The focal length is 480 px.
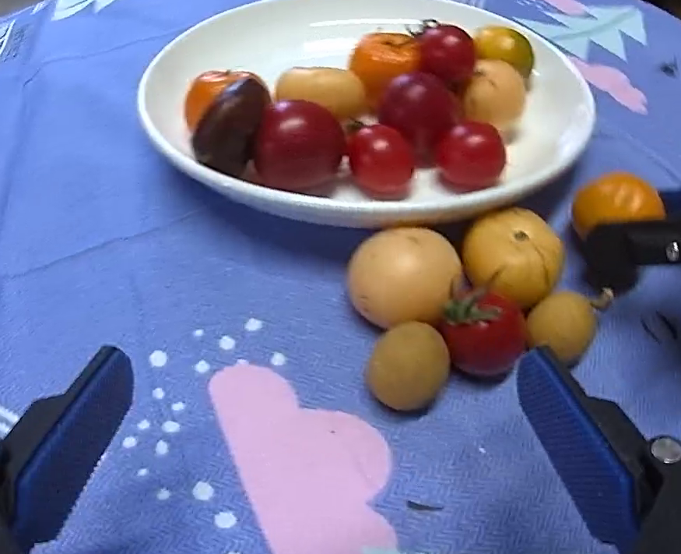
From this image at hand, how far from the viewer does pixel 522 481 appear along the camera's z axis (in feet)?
0.450

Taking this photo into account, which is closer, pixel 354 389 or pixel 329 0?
pixel 354 389

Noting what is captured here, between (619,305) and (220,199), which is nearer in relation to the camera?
(619,305)

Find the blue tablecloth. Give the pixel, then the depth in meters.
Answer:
(13,263), 0.191 meters

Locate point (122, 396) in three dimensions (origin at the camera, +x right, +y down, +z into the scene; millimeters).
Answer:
(-51, 29, 103)

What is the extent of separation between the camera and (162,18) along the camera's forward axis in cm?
37.9

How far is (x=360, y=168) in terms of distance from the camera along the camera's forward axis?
19.8 centimetres

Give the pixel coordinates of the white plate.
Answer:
(200, 61)

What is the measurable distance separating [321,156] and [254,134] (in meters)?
0.029

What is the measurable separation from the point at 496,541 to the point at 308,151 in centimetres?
16.0

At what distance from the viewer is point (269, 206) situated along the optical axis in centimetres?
17.9

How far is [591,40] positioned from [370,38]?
0.254 meters

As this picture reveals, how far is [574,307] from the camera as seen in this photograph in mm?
155

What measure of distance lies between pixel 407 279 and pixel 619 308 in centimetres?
9.9

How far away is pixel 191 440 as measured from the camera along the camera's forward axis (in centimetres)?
14.8

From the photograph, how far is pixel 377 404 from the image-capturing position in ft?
0.523

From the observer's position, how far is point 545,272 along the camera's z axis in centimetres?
16.4

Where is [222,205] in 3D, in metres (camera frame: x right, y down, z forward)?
(-0.055, -0.033, 0.217)

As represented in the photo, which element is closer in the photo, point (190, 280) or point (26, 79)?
point (190, 280)
